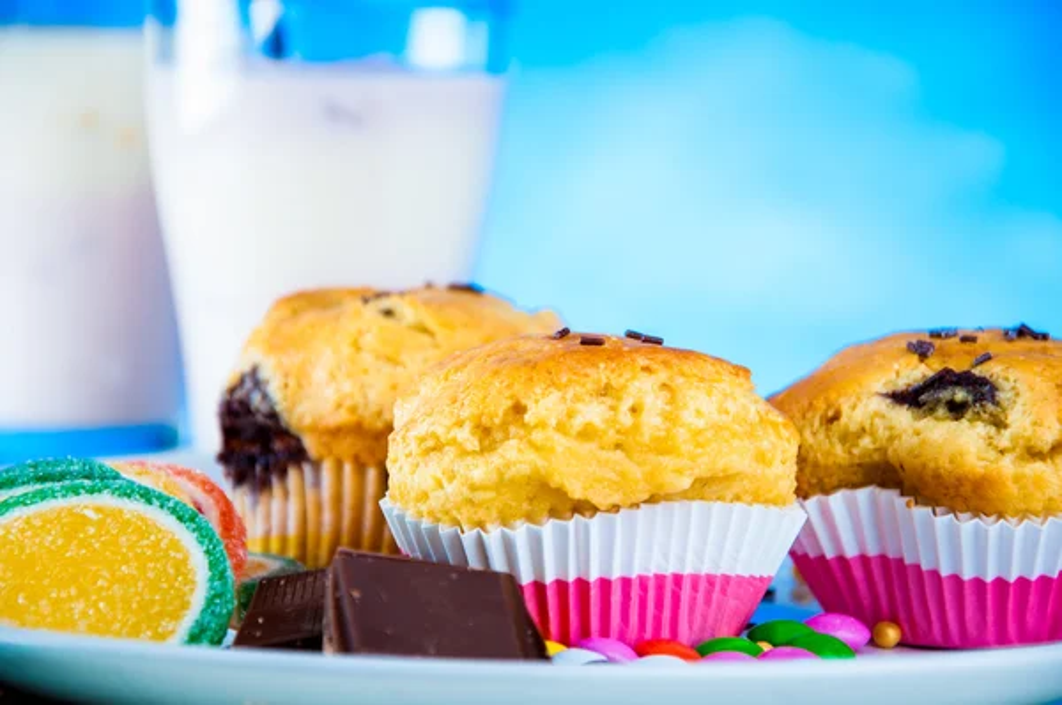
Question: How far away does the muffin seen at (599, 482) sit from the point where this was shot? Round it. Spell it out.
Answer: Thirty-seven centimetres.

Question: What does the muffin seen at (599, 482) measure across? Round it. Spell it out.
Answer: Seven centimetres.

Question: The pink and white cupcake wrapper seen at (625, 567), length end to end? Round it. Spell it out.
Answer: Six centimetres.

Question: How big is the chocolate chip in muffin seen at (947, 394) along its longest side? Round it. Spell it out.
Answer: Two centimetres.

